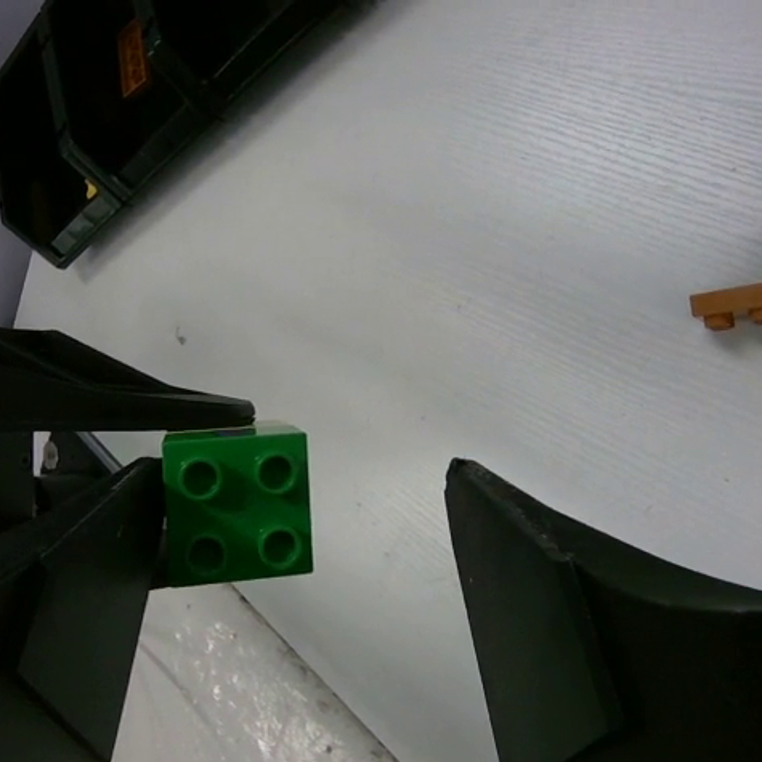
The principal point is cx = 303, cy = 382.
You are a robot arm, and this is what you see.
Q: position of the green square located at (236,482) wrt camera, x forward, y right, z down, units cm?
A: [13.5, -1.4, 2.1]
